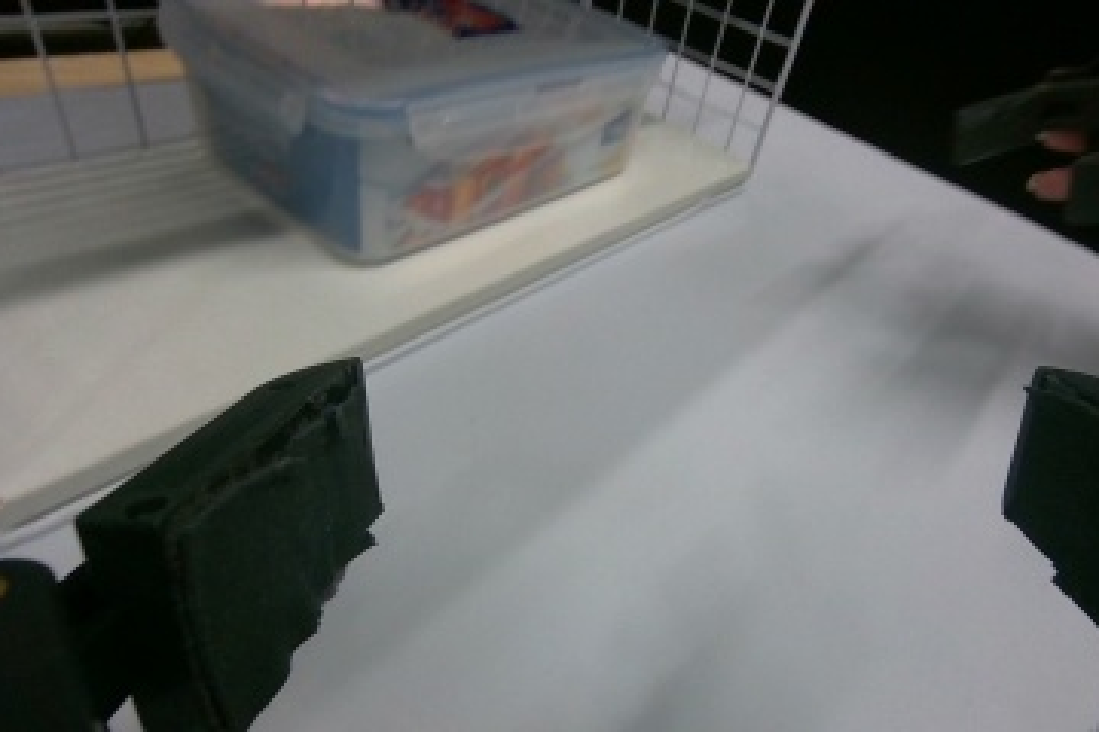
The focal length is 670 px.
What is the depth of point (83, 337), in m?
0.203
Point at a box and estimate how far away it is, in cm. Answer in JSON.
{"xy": [425, 123], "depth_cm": 23.3}
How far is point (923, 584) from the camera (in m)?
0.222
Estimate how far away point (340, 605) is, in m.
0.173
